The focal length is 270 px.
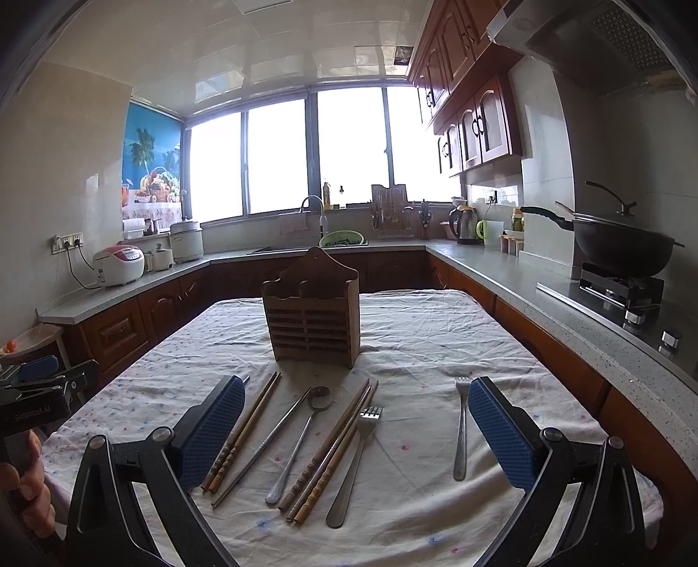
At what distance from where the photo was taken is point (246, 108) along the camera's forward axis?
1.931 metres

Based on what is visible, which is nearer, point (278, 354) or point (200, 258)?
point (278, 354)

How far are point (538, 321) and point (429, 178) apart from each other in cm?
202.0

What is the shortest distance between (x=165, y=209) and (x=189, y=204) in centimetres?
35.7

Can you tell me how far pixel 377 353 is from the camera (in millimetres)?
461

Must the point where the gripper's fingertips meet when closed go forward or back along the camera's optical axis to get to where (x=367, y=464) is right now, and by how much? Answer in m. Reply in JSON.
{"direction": "forward", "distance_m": 0.104}

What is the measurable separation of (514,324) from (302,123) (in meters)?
2.368

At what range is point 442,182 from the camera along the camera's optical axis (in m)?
2.110

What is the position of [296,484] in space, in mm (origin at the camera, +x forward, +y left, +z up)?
(205, 55, -174)

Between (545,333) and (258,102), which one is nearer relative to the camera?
(545,333)

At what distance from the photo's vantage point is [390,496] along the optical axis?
19.2cm

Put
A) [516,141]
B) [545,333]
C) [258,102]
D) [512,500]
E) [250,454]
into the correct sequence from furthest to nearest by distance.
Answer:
1. [258,102]
2. [516,141]
3. [545,333]
4. [250,454]
5. [512,500]

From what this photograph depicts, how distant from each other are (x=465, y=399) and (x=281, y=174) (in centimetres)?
239.3

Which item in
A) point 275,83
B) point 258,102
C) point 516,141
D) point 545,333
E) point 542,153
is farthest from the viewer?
point 258,102

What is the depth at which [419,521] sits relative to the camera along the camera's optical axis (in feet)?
0.525

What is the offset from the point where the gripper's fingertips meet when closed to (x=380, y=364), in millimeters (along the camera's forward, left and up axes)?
(293, -39, -68)

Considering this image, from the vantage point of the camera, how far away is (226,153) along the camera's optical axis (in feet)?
6.890

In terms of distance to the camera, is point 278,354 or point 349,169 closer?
point 278,354

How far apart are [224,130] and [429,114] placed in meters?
1.910

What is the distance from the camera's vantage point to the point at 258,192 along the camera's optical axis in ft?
7.324

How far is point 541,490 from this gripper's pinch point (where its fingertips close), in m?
0.100

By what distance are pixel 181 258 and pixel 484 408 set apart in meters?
2.058

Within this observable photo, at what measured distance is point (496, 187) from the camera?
1.552 m

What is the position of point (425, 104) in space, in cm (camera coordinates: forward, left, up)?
(158.1, -53.4, 146.3)

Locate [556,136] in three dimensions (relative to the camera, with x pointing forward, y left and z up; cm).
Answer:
(59.6, -69.0, 55.9)

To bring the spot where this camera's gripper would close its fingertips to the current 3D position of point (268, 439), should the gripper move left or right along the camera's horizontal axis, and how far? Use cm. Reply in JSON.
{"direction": "left", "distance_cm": 10.0}

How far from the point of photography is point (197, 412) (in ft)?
0.239
